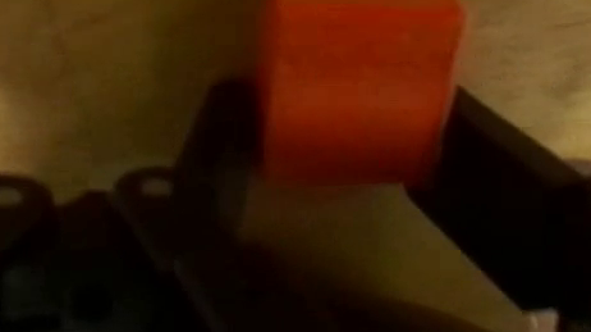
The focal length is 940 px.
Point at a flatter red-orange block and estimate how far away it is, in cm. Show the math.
Pixel: (363, 21)
Edges: (259, 69), (453, 82)
Apparent size = √((453 - 259)² + (82 - 69)²) = 194 px
Actual size ≈ 2.8 cm
Depth = focal length · actual size / apparent size = 940 · 2.8 / 194 = 13.6 cm
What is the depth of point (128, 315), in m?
0.118
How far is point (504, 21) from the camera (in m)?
0.156
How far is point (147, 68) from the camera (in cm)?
16.0
